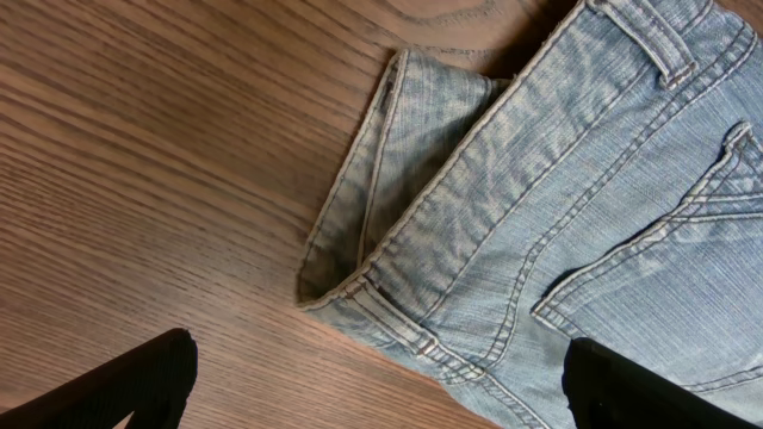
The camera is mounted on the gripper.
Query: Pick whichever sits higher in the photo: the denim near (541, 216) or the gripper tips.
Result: the denim near (541, 216)
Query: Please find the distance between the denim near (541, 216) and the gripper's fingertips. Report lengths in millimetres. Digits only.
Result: 130
